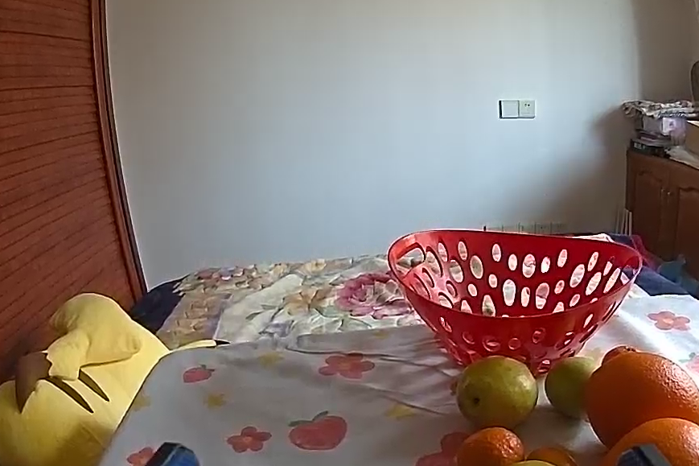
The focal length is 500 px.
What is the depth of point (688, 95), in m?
2.108
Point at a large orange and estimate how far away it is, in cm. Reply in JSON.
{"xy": [635, 388], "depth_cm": 30.8}
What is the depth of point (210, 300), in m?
1.273
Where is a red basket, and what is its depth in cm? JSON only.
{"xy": [528, 297], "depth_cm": 56.6}
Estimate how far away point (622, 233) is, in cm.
233.3
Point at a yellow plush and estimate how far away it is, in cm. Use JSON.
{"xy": [45, 427], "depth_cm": 47.7}
